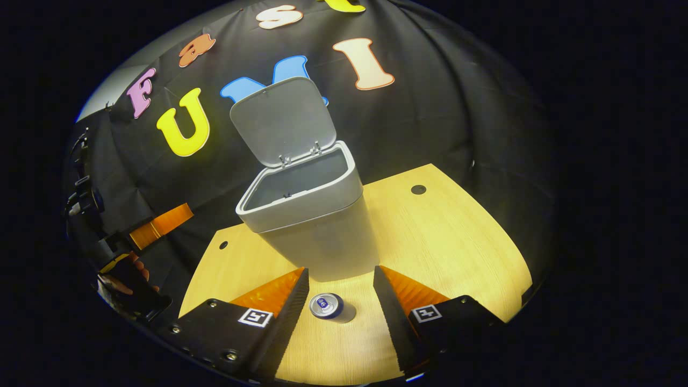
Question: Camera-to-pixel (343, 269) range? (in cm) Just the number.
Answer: 34.1

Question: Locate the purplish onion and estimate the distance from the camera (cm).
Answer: not in the image

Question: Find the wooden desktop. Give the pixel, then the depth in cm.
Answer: (446, 241), 37.6 centimeters

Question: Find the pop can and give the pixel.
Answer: (327, 306)

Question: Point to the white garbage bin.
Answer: (316, 226)

